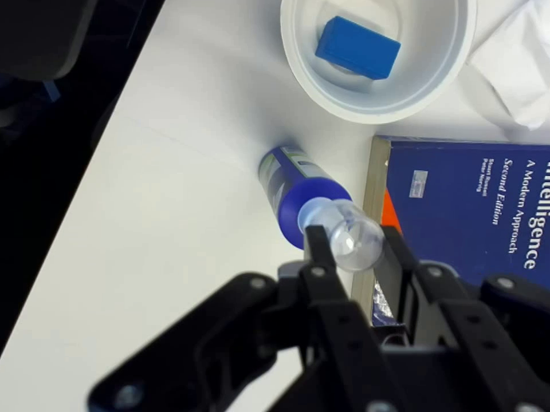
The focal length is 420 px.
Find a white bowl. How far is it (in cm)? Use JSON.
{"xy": [429, 24], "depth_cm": 37.2}
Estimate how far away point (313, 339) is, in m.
0.103
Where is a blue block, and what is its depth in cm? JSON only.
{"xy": [353, 47], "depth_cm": 35.4}
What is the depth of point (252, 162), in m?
0.411
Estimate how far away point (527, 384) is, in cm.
7.5
